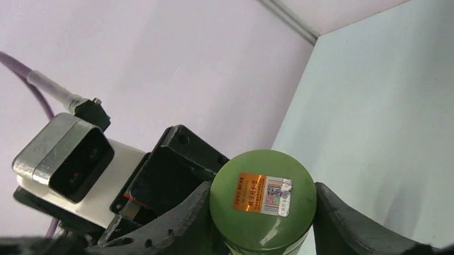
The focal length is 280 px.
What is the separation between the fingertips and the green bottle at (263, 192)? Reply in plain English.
The gap is 28 mm.
